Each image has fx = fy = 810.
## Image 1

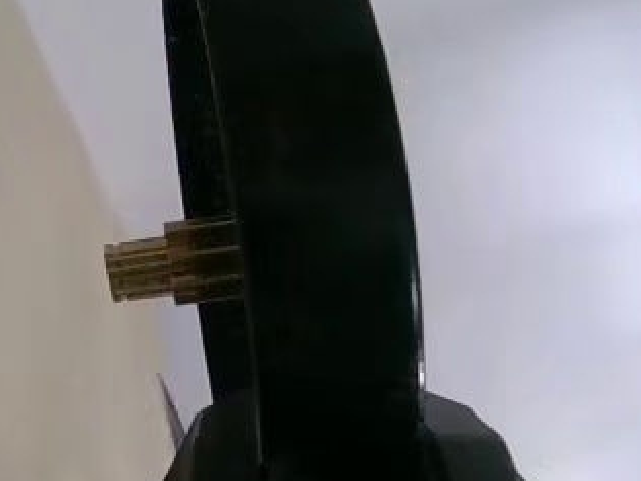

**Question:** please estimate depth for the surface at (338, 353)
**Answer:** 7.4 centimeters

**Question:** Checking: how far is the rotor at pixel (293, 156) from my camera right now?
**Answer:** 7.4 centimeters

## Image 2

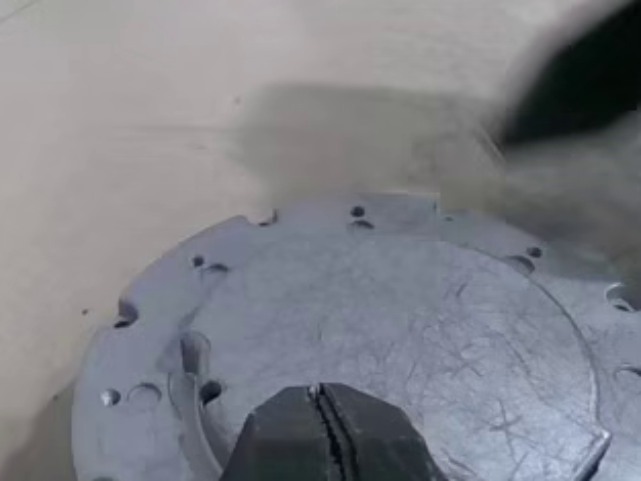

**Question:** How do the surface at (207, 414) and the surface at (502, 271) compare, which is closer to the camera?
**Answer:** the surface at (207, 414)

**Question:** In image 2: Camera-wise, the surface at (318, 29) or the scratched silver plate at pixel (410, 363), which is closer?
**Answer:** the scratched silver plate at pixel (410, 363)

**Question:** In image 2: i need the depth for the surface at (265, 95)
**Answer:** 25.9 centimeters

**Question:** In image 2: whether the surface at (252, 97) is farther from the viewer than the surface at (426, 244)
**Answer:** yes

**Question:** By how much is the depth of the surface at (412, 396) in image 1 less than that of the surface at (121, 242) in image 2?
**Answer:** 12.7 centimeters

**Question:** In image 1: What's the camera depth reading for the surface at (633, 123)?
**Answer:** 85.9 centimeters

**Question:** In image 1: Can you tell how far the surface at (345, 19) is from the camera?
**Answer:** 8.1 centimeters

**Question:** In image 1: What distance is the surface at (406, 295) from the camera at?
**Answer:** 7.4 centimeters

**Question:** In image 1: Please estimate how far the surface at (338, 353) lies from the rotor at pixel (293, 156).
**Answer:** 1.8 centimeters

